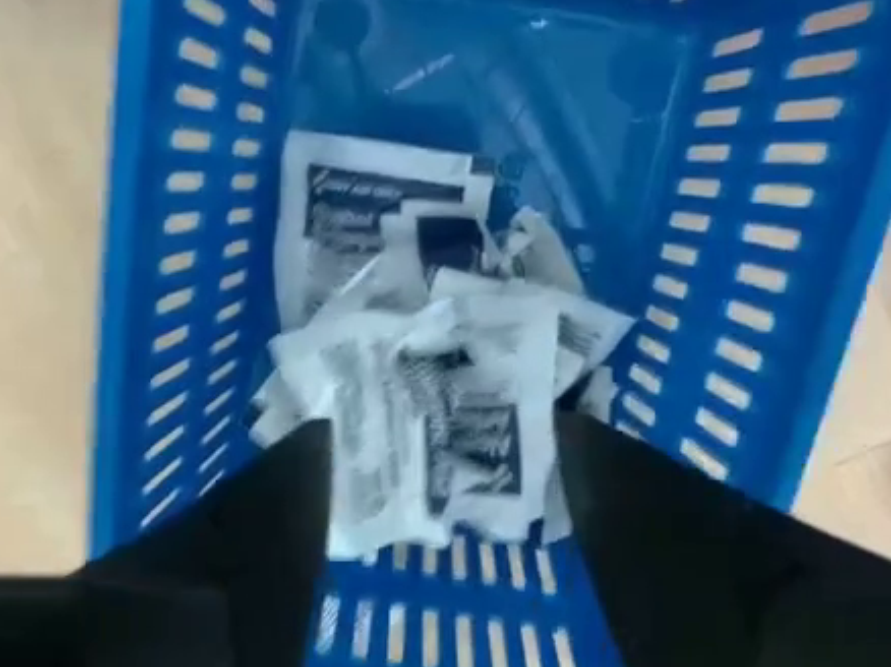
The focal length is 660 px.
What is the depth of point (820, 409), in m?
0.10
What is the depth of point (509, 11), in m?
0.14
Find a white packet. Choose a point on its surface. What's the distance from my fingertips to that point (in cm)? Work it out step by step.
Where the fingertips would meet: pixel (443, 441), depth ≈ 10.9 cm
White packet: pixel (334, 354), depth ≈ 11.9 cm
Ahead = object depth - fingertip depth = 11.9 - 10.9 = 1.0 cm
Right of the fingertips ≈ -1.9 cm
Down from the fingertips ≈ -1.4 cm
Distance = √(ahead² + right² + down²) = √(1.0² + (-1.9)² + (-1.4)²) = 2.6 cm
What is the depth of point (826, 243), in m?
0.10
